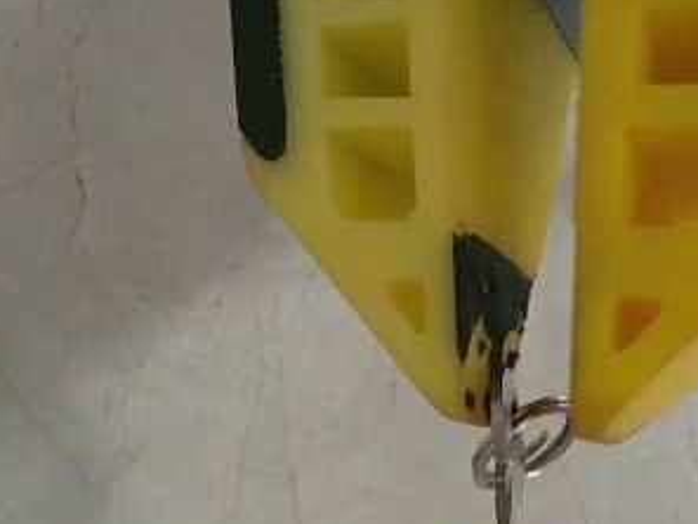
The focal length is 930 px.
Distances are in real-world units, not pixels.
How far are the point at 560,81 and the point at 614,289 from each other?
5.3 cm

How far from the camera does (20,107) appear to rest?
1.048 feet

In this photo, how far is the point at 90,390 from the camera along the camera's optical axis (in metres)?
0.29

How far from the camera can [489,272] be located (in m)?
0.10

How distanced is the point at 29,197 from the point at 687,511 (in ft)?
0.74

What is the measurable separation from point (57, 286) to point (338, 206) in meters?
0.22

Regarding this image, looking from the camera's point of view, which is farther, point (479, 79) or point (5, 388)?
point (5, 388)

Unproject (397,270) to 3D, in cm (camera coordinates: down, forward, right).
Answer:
(0.1, 9.9, 0.5)

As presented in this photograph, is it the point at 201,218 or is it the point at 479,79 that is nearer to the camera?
the point at 479,79

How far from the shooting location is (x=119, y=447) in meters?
0.28

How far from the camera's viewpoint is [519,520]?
268 millimetres

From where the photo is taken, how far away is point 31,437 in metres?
0.29

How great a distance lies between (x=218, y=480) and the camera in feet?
0.92

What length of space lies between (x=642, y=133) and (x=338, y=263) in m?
0.04

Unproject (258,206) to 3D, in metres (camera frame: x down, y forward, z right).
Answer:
(-0.018, 0.303, -0.028)

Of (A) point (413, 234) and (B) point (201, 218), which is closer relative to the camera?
(A) point (413, 234)

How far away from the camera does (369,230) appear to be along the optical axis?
0.10 m

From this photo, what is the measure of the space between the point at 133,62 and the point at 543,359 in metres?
0.17

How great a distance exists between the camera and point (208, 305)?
0.29m

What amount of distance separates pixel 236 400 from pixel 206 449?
0.02 m

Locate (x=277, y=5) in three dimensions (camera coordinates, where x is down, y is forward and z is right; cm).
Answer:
(-2.8, 10.3, -0.7)
